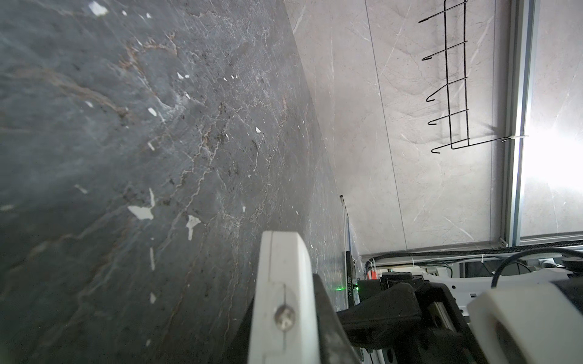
Between pixel (309,228) and pixel (150,352), the greater distance from the camera belongs to pixel (309,228).
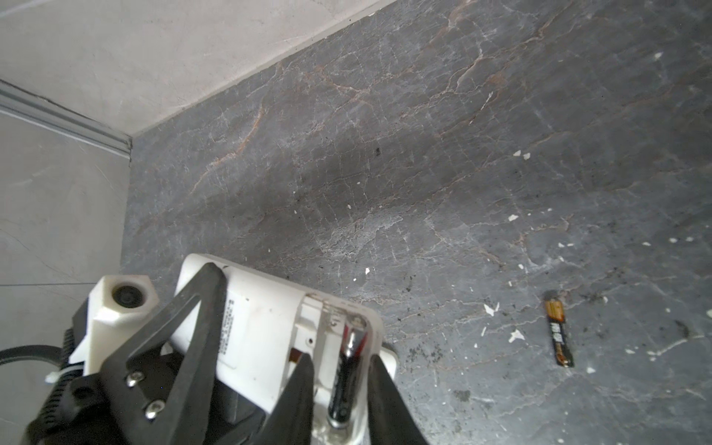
Between pixel (429,131) and pixel (518,325), the greater distance from the camera belongs to pixel (429,131).
